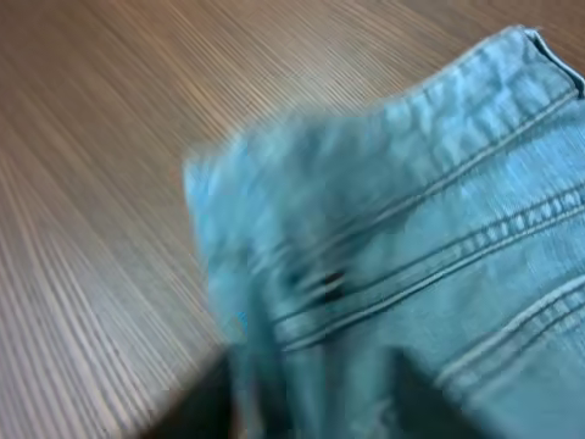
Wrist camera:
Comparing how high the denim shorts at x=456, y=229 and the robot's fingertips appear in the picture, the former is higher.
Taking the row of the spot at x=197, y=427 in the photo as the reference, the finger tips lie above it.
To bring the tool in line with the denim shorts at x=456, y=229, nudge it right.
